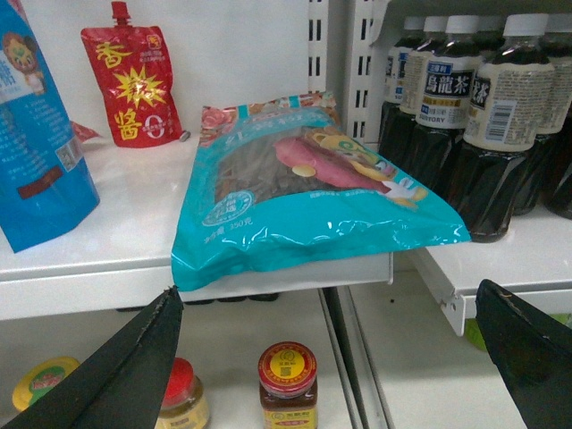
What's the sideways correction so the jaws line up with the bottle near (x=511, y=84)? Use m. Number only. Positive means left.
-0.176
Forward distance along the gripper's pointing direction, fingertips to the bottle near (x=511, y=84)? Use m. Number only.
0.242
